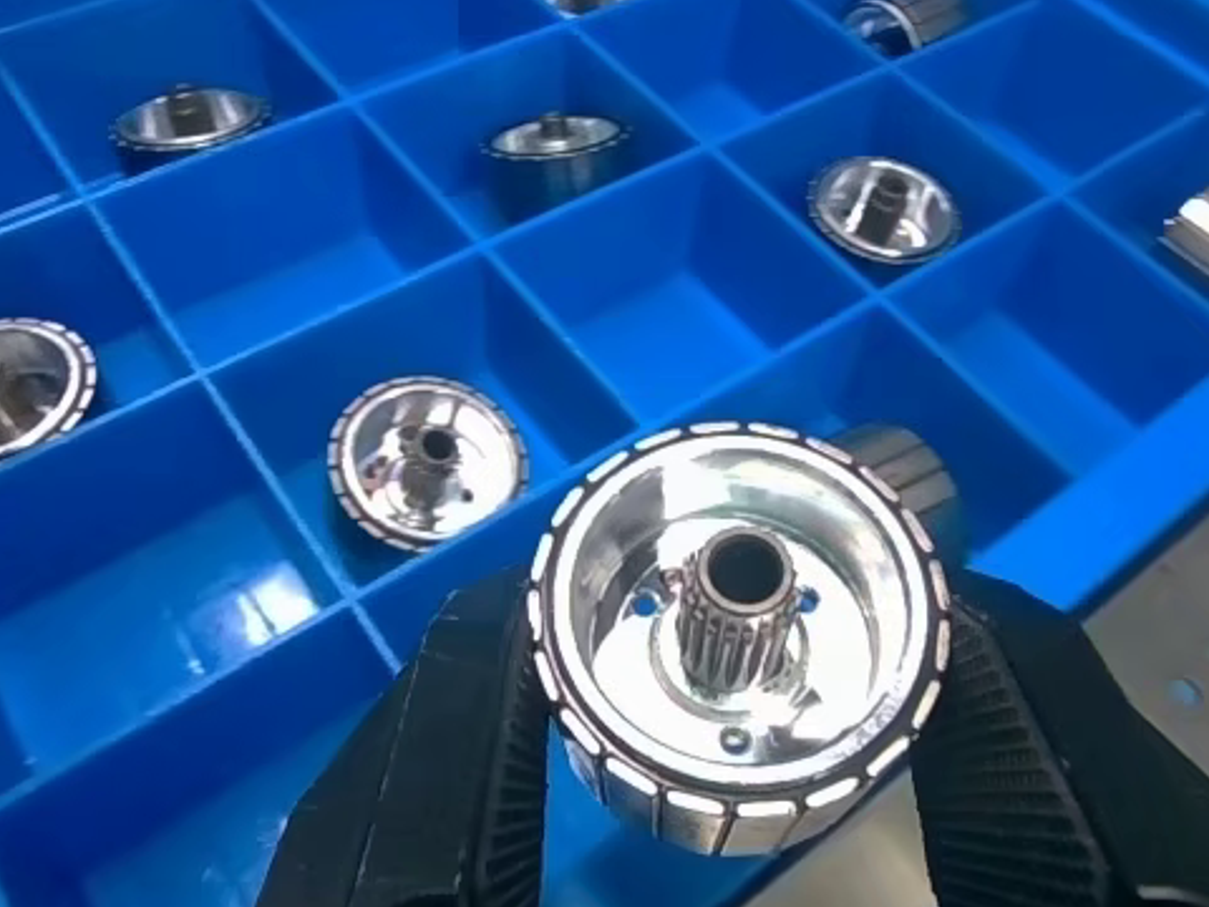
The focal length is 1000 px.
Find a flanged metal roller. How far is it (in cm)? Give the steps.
Pixel: (739, 598)
Endpoints: (665, 434), (822, 827)
Span in the image = √((822 − 665)² + (827 − 434)²) = 423 px
Real span ≈ 3.7 cm
Distance from the camera = focal length × real span / span in the image = 1000 × 3.7 / 423 = 8.7 cm
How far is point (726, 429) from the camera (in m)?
0.094
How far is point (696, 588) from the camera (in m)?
0.083
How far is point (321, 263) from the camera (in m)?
0.232
